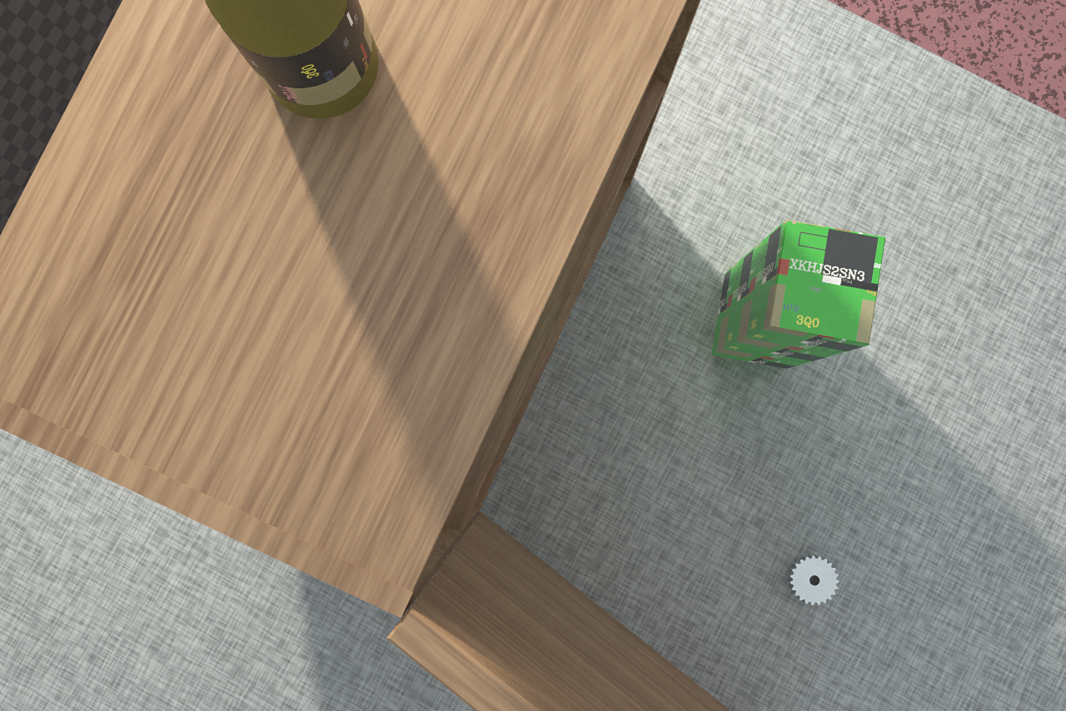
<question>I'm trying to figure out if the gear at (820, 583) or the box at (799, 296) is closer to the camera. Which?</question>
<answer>Comparing how far the gear at (820, 583) and the box at (799, 296) are from the camera, the nearer is the box.</answer>
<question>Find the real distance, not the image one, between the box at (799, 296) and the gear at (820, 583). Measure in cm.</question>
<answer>The gear at (820, 583) lies at a distance from the box at (799, 296) of about 29.0 cm.</answer>
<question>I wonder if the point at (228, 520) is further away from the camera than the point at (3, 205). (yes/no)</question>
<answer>no</answer>
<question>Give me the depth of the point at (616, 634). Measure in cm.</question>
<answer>From the viewpoint of this photo, the point at (616, 634) is 69.7 cm away.</answer>
